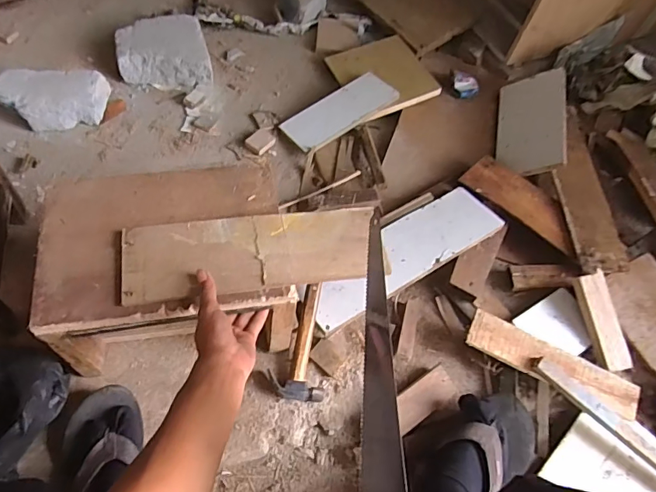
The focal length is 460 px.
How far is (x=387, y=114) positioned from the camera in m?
1.061

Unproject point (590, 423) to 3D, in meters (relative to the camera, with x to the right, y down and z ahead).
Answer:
(0.437, 0.299, 0.813)

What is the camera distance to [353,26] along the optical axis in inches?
48.88

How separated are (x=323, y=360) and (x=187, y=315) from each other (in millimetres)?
282

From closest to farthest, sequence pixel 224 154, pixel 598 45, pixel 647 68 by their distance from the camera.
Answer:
pixel 224 154
pixel 647 68
pixel 598 45

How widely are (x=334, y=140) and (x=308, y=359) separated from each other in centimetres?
48.8

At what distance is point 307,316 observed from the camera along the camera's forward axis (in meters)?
0.771

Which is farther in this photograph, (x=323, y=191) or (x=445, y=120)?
(x=445, y=120)

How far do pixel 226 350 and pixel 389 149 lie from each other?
669 mm

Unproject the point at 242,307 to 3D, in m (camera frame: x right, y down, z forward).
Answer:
(-0.110, 0.078, 0.577)

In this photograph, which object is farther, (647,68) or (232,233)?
(647,68)

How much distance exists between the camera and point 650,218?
3.247 feet

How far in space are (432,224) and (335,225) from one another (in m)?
0.311

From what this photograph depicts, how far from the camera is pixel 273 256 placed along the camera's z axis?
1.973ft

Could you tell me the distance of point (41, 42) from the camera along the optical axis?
1098 millimetres

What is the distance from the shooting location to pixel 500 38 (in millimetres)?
1298

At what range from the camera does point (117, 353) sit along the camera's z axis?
711 mm

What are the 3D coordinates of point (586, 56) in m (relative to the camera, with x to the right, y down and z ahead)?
(0.659, -0.486, 1.274)

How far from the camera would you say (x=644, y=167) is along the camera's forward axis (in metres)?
1.034

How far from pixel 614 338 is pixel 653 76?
2.130 feet

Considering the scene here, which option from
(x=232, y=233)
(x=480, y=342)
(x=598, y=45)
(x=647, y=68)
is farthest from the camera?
(x=598, y=45)

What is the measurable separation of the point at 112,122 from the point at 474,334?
33.33 inches
